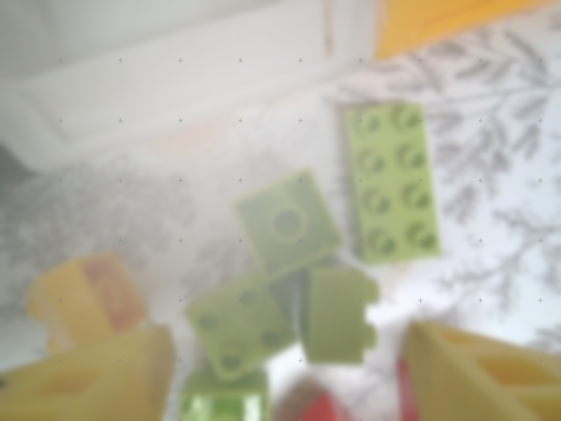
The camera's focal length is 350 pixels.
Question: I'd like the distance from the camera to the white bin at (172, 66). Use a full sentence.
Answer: The white bin at (172, 66) appears at a camera distance of 4.2 in.

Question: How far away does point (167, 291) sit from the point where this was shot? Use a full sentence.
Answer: Point (167, 291) has a depth from the camera of 5.7 in.

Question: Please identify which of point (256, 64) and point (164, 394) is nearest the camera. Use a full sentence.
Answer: Between point (256, 64) and point (164, 394), the one that comes first in depth is point (164, 394).

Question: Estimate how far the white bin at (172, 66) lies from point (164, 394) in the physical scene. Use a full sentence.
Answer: The 3D distance between point (164, 394) and the white bin at (172, 66) comes to 3.6 in.

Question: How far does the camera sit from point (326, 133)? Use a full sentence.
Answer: The estimated depth of point (326, 133) from the camera is 5.9 in.

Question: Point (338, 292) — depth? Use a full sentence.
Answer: From the viewpoint of this photo, point (338, 292) is 4.6 in away.

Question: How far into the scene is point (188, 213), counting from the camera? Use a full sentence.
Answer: The camera is separated from point (188, 213) by 5.7 in.

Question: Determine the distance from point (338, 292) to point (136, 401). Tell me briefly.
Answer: Straight-line distance, point (338, 292) to point (136, 401): 2.7 in.

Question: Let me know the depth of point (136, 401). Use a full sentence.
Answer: The z-distance from the camera to point (136, 401) is 2.8 in.

